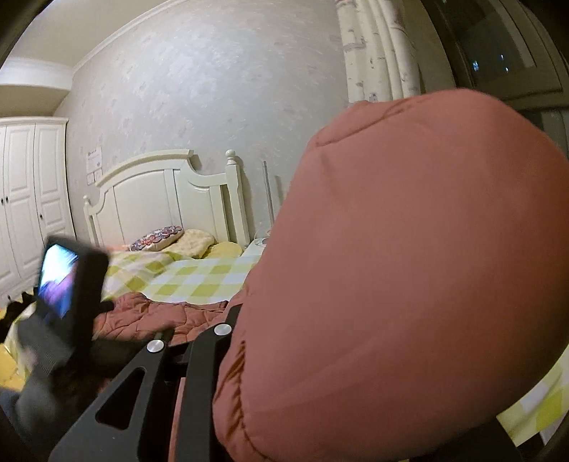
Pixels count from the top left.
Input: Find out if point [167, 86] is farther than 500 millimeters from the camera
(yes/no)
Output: Yes
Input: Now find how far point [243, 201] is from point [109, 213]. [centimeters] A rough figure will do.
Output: Approx. 120 centimeters
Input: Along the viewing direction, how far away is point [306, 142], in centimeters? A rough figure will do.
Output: Approx. 121 centimeters
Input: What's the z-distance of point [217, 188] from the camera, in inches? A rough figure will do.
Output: Approx. 50 inches
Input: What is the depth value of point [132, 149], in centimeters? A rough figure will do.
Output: Approx. 130 centimeters
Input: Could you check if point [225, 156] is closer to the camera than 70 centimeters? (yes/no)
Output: No
